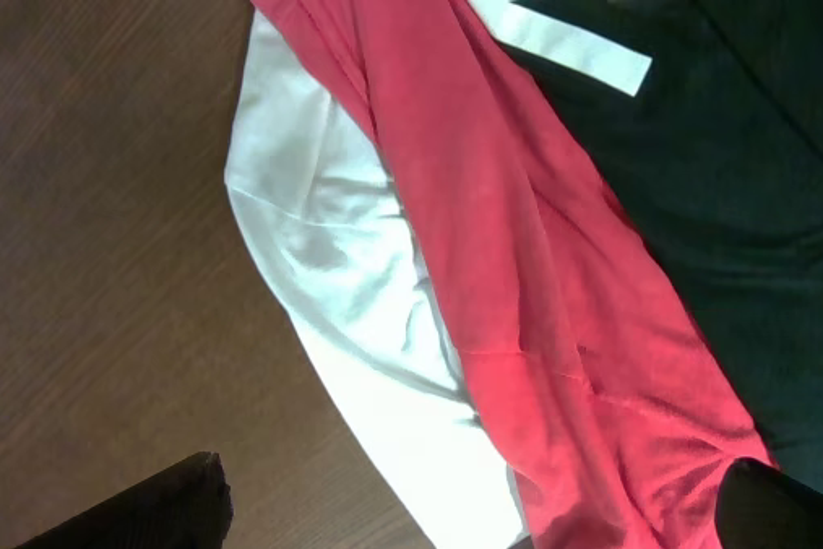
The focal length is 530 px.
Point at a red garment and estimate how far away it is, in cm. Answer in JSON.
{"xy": [616, 419], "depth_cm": 22.6}
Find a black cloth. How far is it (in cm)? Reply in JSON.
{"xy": [792, 155], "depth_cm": 19.8}
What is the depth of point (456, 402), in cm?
24.3
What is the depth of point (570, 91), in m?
0.211
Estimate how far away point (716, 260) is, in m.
0.210
